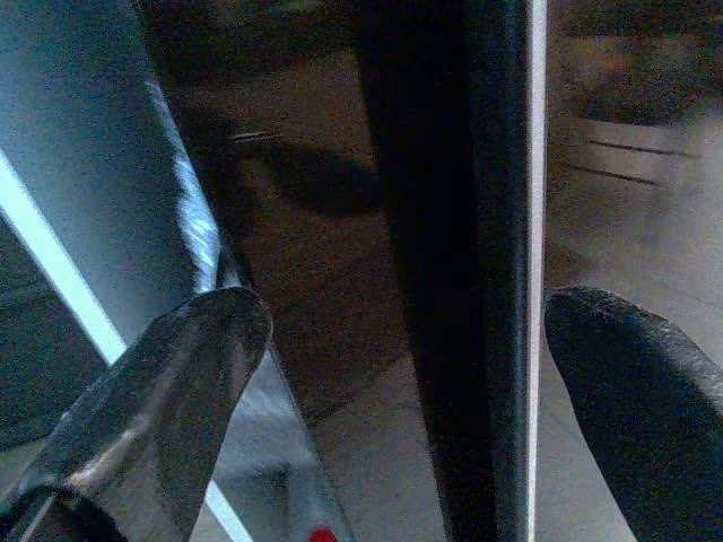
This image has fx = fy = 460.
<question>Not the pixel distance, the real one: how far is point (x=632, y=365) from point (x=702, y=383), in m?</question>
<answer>0.012 m</answer>
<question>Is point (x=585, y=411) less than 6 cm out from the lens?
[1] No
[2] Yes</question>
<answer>[1]</answer>
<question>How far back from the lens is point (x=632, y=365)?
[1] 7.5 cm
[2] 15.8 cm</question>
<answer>[1]</answer>
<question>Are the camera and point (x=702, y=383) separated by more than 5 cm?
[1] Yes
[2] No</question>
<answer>[1]</answer>
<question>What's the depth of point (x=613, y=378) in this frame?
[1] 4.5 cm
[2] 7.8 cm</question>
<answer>[2]</answer>
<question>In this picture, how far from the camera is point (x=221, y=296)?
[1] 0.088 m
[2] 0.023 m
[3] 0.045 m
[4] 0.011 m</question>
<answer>[1]</answer>
